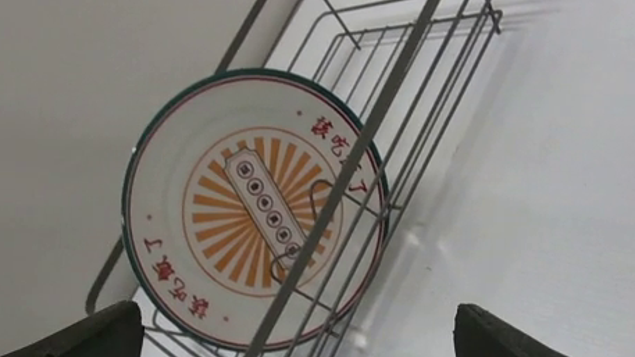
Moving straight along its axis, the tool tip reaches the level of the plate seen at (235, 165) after 20.8 centimetres.
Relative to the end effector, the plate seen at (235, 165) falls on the left.
